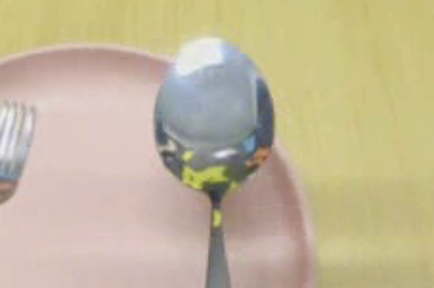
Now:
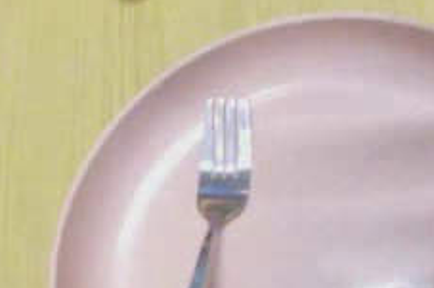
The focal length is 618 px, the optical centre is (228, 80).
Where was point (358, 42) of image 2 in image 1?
[131, 73]
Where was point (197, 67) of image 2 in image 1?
out of view
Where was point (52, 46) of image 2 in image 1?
out of view
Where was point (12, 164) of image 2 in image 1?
out of view
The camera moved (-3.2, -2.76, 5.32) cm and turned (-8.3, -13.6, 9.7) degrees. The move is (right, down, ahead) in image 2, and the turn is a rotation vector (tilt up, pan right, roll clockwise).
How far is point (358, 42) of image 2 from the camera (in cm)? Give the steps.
Same point in image 1: (131, 73)
Lens distortion: too large to triangulate
Depth ≈ 24.3 cm
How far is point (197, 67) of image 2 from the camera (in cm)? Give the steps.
Same point in image 1: out of view, so can't triangulate
Depth ≈ 25.6 cm
